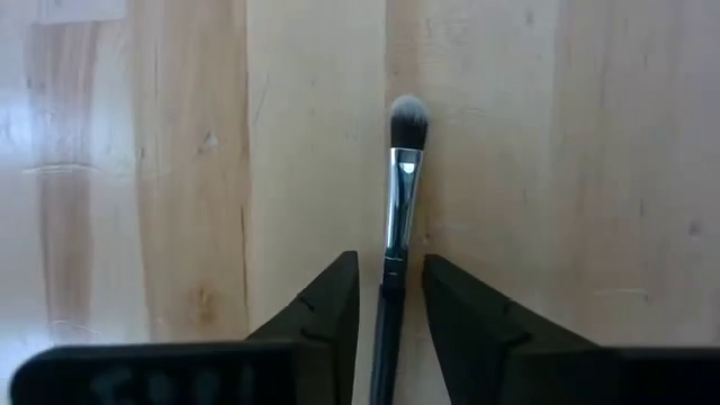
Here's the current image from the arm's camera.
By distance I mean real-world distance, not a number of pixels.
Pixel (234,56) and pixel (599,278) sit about 0.126 metres from each other.
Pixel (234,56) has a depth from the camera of 0.113 metres.
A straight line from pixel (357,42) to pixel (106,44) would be 0.086 metres long.
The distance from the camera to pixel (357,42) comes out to 0.106 metres.
